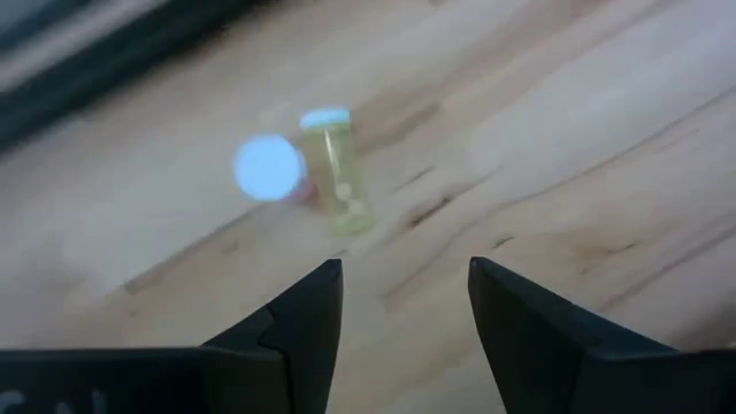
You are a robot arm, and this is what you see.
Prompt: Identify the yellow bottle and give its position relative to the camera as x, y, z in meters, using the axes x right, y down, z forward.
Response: [-0.024, -0.037, 0.210]

